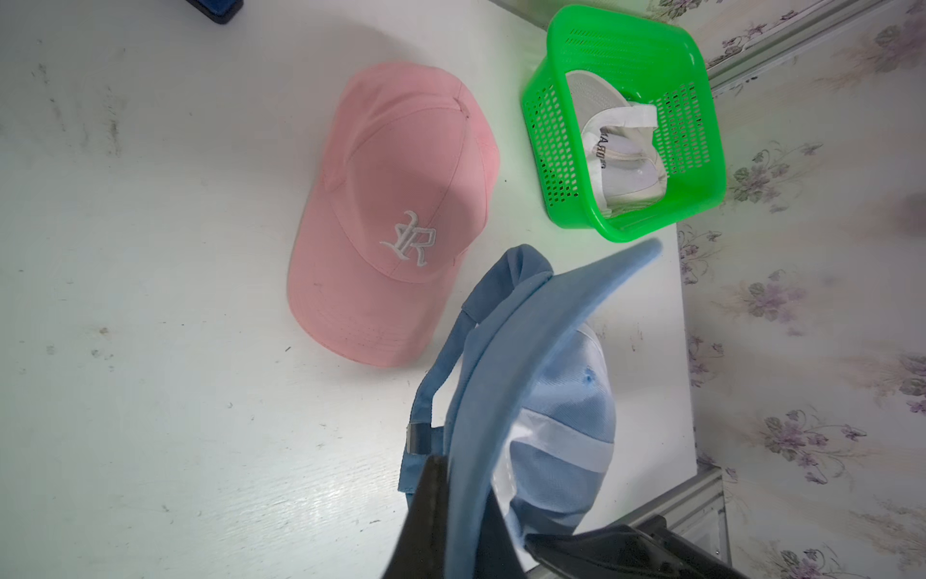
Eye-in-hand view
Does the pink cap at (400, 200) stretch wider than 10 in? (Y/N) N
depth from camera for the pink cap at (400, 200)
In inches, please. 10.2 in
